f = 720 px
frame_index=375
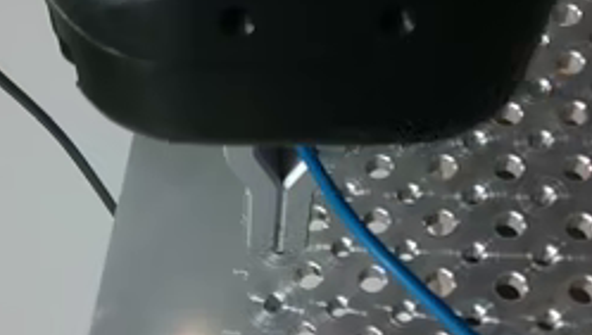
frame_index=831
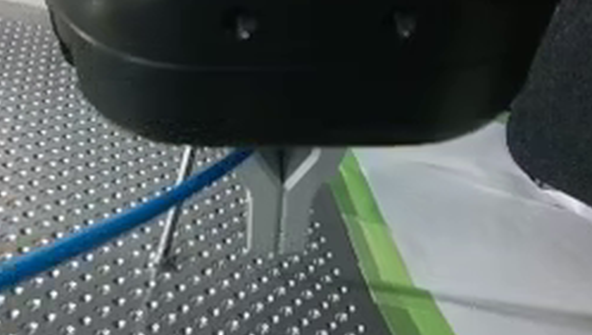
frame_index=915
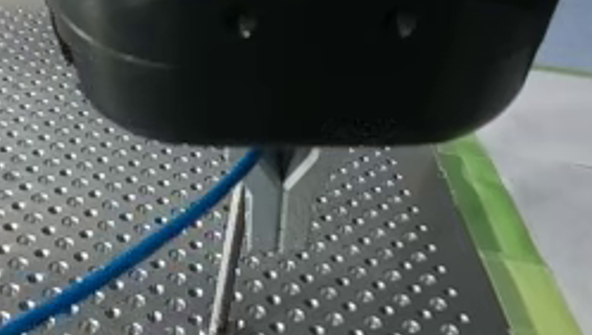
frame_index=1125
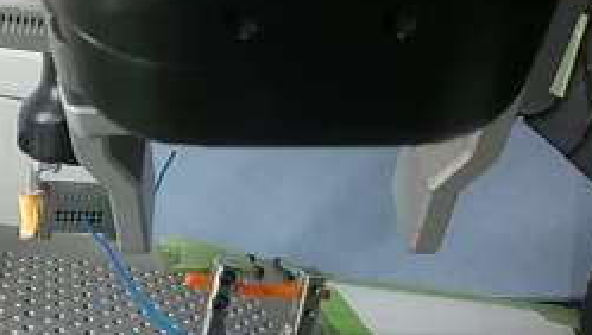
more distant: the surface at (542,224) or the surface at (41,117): surface at (542,224)
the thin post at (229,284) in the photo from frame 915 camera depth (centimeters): 31.7
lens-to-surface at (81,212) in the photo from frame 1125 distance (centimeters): 41.6
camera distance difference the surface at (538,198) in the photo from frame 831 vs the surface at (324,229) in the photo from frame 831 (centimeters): 23.3
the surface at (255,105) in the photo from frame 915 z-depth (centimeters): 8.7
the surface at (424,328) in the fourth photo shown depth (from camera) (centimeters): 64.5
